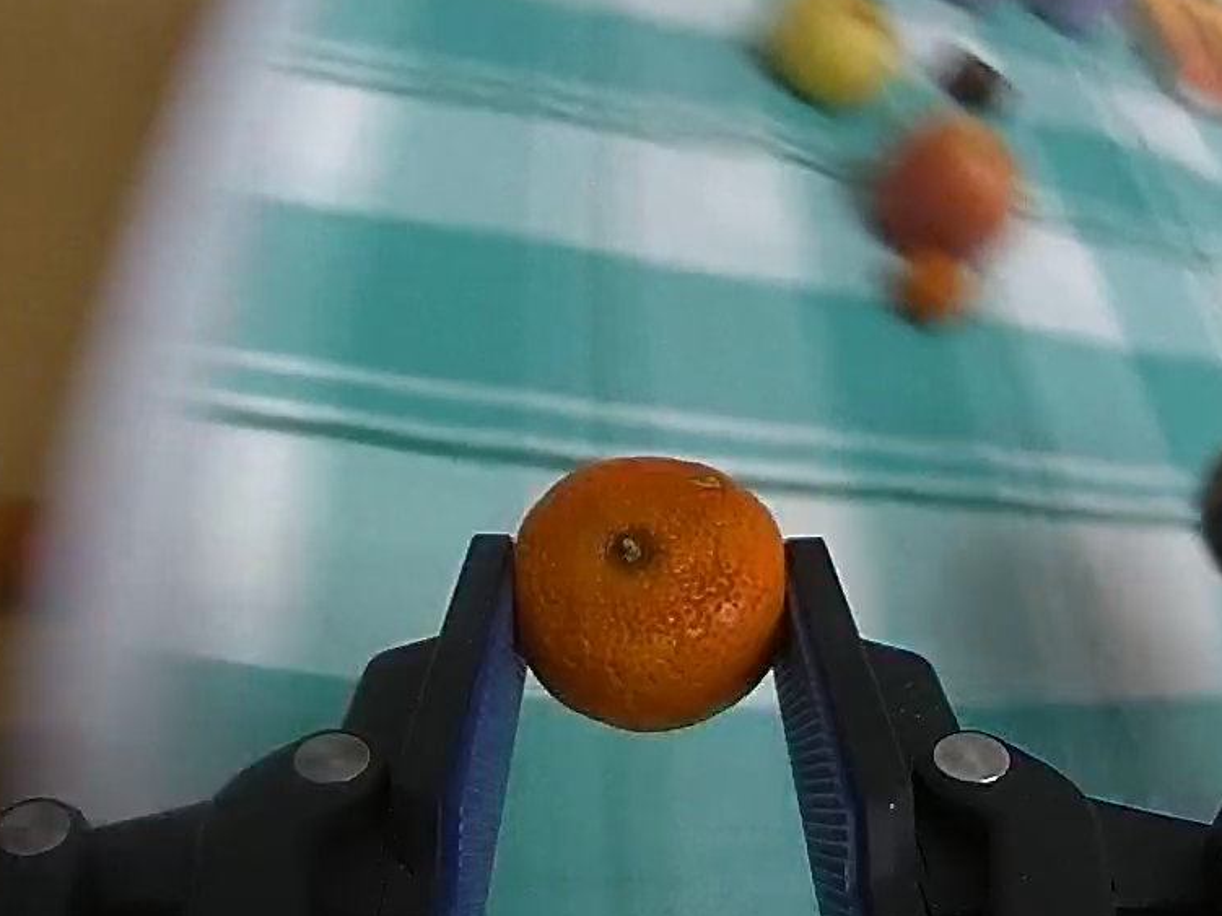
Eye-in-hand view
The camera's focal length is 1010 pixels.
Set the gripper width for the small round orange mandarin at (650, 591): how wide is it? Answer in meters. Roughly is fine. roughly 0.03 meters
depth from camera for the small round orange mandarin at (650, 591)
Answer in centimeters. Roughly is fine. roughly 10 centimeters
